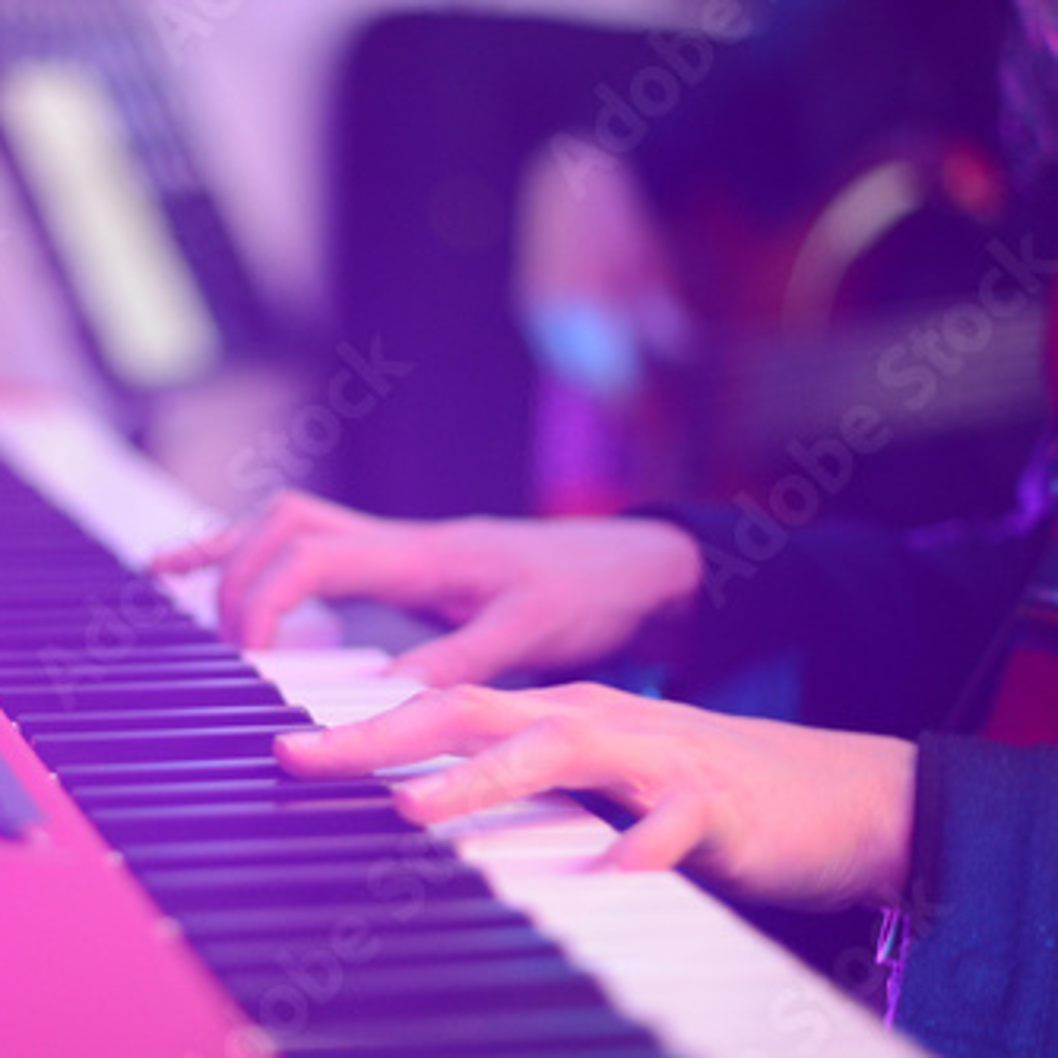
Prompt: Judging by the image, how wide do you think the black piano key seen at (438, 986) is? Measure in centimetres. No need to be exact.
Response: It measures about 1 centimetre.

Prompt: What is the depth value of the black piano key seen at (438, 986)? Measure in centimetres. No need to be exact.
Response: Its depth is about 68 centimetres.

